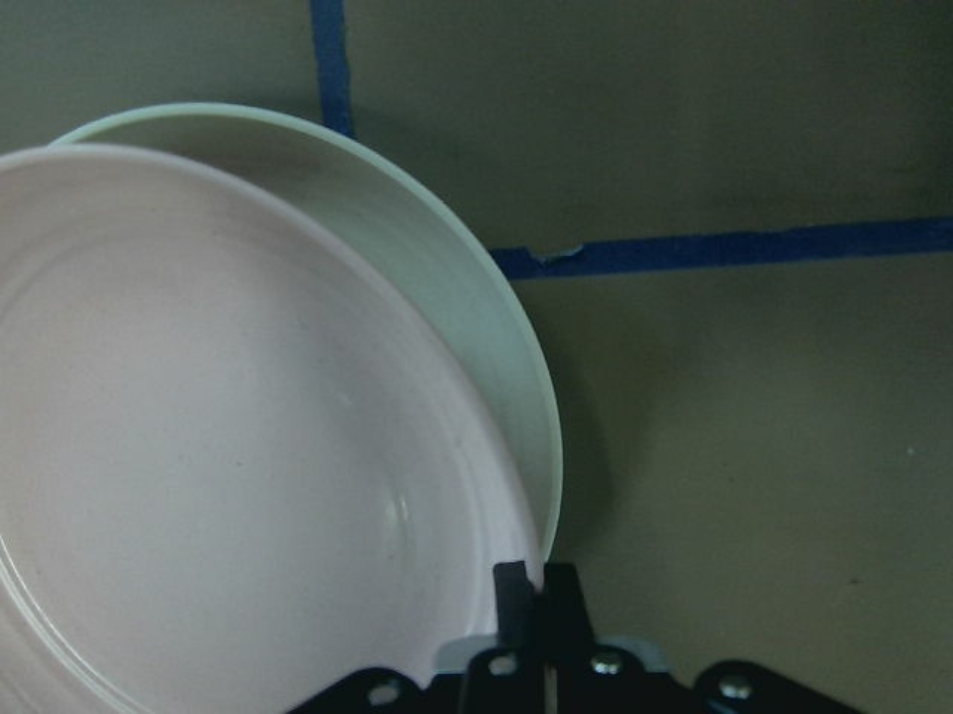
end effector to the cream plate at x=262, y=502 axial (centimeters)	4.2
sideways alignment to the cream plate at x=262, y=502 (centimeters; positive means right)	-7.6
